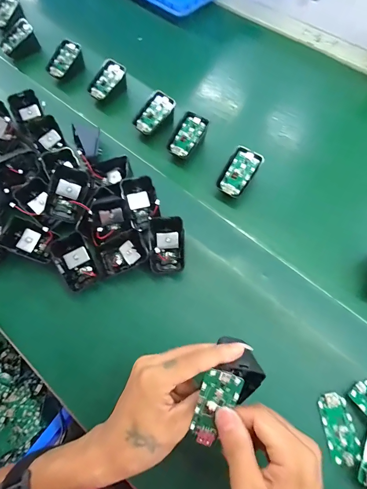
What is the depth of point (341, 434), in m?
0.299
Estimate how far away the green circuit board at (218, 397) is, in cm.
24.2
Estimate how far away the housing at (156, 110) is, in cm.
46.6
